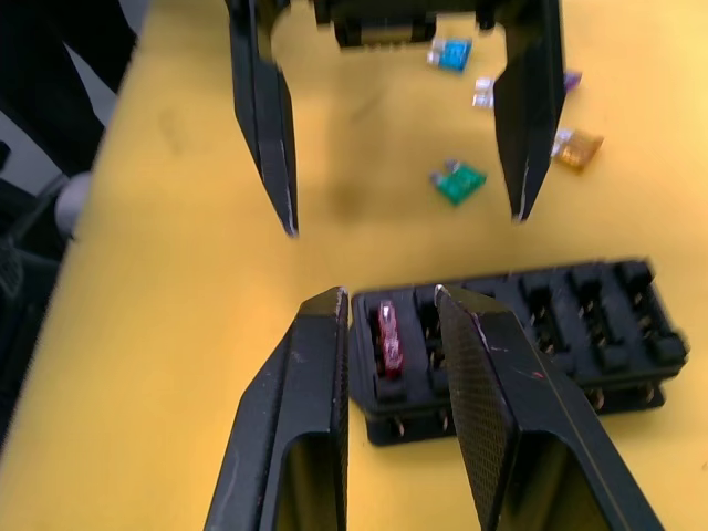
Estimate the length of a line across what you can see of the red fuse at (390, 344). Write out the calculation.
Actual span: about 2.3 cm
Edge pixels: (384, 301), (395, 377)
Span in pixels = sqrt((395 - 384)^2 + (377 - 301)^2) = 77 px
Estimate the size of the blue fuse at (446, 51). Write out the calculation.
Actual span: about 1.9 cm
Edge pixels: (431, 48), (468, 57)
Span in pixels = sqrt((468 - 431)^2 + (57 - 48)^2) = 38 px
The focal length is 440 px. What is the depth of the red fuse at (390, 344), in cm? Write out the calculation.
Distance from the camera = focal length * actual span / span in pixels = 440 * 2.3 / 77 = 13.1 cm
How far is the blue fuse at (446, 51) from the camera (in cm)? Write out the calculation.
Distance from the camera = focal length * actual span / span in pixels = 440 * 1.9 / 38 = 22.0 cm
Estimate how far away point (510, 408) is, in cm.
6.2
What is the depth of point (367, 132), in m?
0.192
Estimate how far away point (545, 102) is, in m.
0.133
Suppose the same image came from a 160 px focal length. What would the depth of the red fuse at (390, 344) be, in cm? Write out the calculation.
Distance from the camera = focal length * actual span / span in pixels = 160 * 2.3 / 77 = 4.8 cm
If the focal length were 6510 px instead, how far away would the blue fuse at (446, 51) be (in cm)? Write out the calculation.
Distance from the camera = focal length * actual span / span in pixels = 6510 * 1.9 / 38 = 325.5 cm
